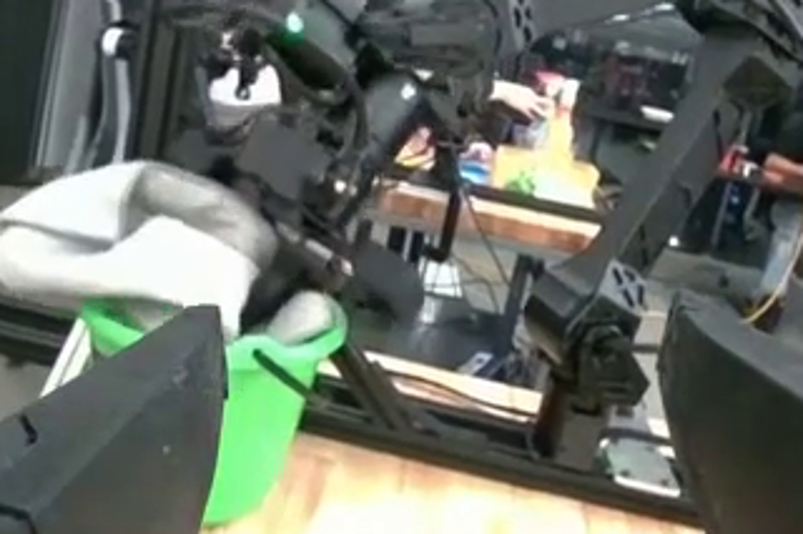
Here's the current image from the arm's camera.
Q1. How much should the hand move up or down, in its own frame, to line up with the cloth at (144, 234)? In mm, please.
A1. down: 121

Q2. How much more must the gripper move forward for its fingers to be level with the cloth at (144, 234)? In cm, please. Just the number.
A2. 33

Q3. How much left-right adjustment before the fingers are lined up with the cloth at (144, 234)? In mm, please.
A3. left: 146

